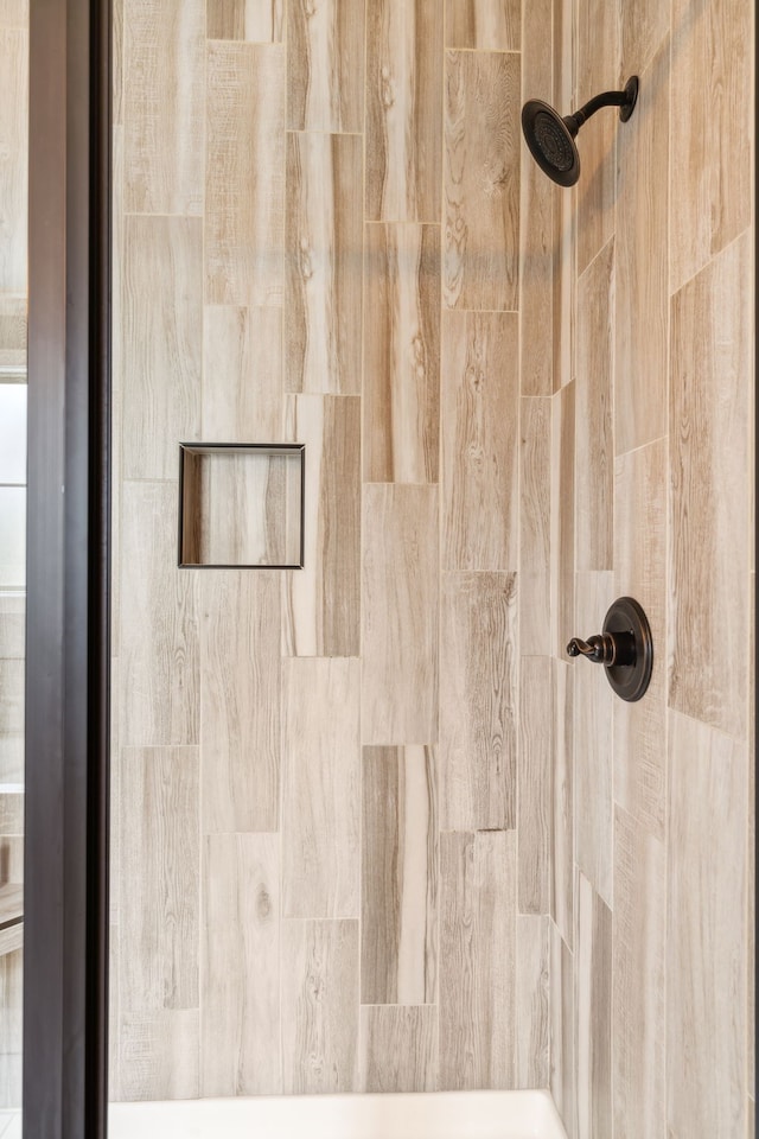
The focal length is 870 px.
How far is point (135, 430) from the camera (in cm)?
195.8
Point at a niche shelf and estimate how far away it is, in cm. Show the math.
Position in the image: (241, 506)
Edge pixels: (214, 443), (269, 568)
Size in pixels = √((269 − 214)² + (568 − 443)²) = 137 px
Actual size ≈ 31.8 cm
Distance from the camera = focal length × actual size / size in pixels = 870 × 31.8 / 137 = 201.9 cm
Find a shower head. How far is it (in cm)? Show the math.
Position in the image: (565, 131)
Edge pixels: (533, 156), (637, 82)
Size in pixels = √((637 − 533)² + (156 − 82)²) = 128 px
Actual size ≈ 22.1 cm
Distance from the camera = focal length × actual size / size in pixels = 870 × 22.1 / 128 = 150.2 cm
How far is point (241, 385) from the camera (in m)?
1.967
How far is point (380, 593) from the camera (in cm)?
199.0
